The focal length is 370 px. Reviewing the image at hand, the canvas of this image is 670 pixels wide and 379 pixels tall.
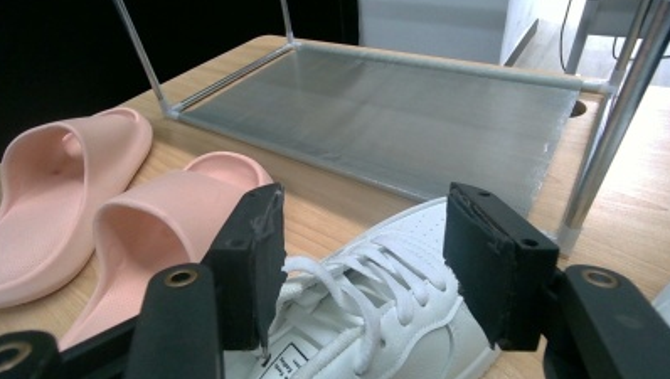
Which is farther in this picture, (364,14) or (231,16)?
(364,14)

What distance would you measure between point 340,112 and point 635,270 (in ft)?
1.032

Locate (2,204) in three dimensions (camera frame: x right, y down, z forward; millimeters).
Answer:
(-310, 14, 336)

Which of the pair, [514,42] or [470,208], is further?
[514,42]

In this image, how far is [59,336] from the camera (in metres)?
0.256

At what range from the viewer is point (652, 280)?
236 mm

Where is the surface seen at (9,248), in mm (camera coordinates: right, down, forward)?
(-280, 51, 309)

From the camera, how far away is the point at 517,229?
7.8 cm

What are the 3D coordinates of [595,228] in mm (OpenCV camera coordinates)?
(194, 29, 272)

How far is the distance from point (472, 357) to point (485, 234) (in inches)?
4.94

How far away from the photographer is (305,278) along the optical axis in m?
0.160

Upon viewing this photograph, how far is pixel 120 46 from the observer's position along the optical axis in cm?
107.0

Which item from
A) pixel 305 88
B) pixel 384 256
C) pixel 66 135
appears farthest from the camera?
pixel 305 88

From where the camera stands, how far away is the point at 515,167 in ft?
1.078

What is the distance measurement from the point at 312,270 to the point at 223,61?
55.8 centimetres

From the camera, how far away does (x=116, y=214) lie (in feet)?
0.796

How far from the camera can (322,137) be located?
40.5 centimetres

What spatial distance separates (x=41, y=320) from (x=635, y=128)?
1.778 feet

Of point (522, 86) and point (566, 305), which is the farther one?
point (522, 86)

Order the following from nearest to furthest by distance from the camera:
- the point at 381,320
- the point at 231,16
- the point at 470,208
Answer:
the point at 470,208 < the point at 381,320 < the point at 231,16

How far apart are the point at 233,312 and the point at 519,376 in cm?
19.5

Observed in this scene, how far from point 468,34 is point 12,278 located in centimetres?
180.3

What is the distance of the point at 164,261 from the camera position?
29.3 cm
